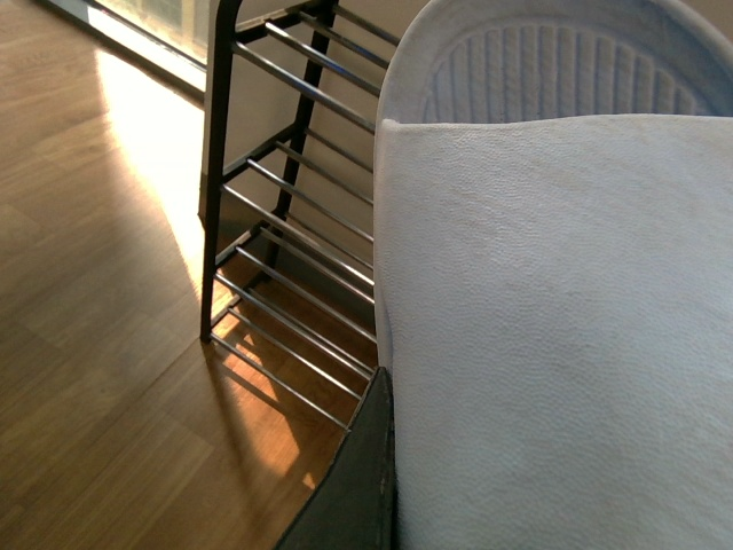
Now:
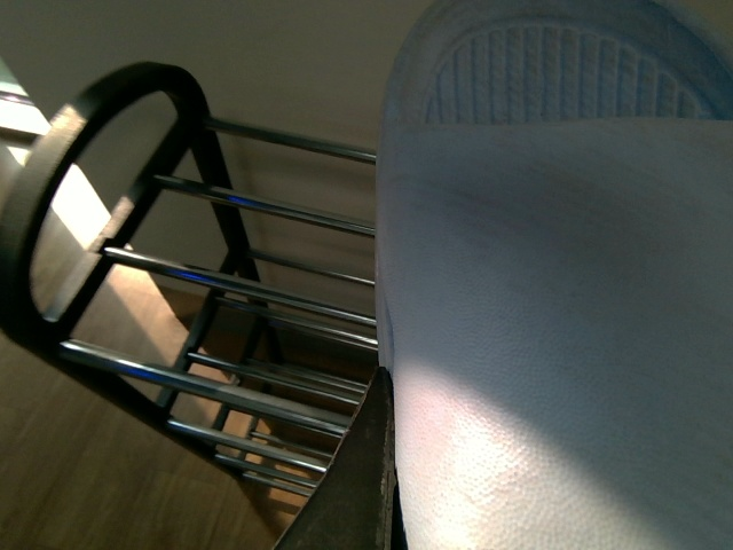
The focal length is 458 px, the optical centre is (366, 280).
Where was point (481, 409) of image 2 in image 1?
moved
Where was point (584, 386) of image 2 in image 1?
moved
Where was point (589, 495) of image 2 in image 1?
moved
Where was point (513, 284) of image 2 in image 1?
moved
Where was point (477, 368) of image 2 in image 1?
moved
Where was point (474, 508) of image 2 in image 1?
on the gripper
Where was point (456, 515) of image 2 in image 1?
on the gripper
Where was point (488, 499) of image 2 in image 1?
on the gripper
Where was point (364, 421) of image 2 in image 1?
on the gripper
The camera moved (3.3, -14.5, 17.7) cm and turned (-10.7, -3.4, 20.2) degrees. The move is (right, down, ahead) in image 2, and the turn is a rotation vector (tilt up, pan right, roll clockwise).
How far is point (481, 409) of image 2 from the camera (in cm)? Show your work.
Match in image 1: it moved, so can't triangulate
Estimated depth: about 6.8 cm
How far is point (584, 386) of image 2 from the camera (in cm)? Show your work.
Match in image 1: it moved, so can't triangulate
Estimated depth: about 6.6 cm
